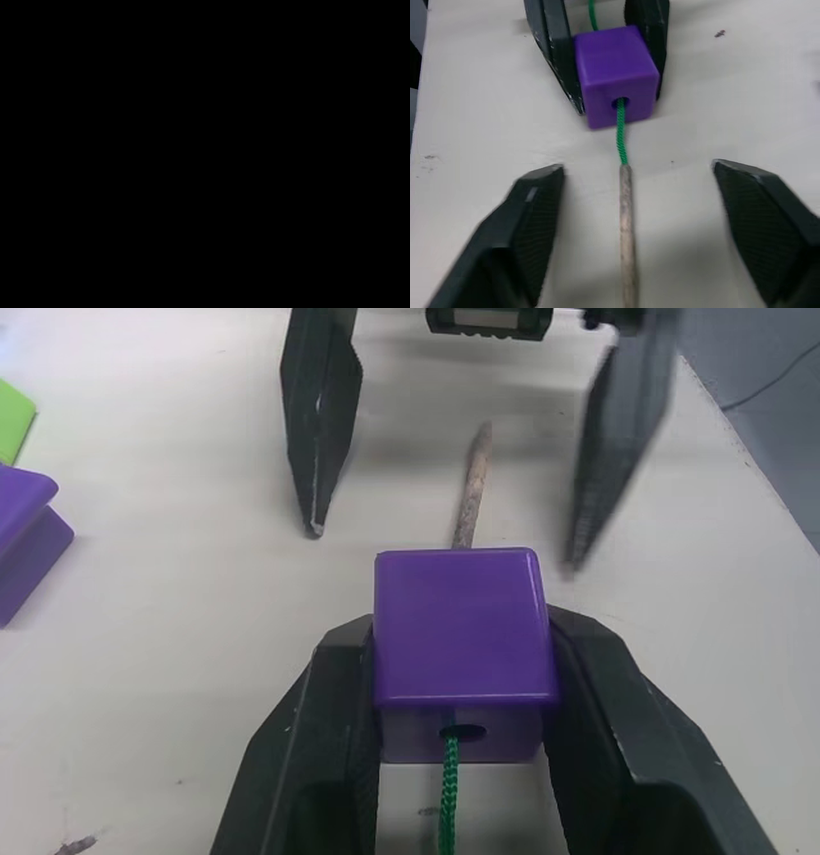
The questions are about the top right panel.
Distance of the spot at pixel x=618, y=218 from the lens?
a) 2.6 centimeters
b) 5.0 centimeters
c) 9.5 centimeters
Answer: c) 9.5 centimeters
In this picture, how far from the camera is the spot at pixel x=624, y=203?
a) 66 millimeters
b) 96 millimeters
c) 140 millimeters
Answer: b) 96 millimeters
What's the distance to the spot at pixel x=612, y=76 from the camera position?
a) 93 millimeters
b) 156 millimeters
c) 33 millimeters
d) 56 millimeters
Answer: a) 93 millimeters
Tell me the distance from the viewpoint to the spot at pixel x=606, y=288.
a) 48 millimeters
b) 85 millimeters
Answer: b) 85 millimeters
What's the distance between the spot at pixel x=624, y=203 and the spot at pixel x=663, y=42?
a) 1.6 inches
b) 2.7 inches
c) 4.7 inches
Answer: b) 2.7 inches
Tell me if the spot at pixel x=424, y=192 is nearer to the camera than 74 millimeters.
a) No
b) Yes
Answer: a) No
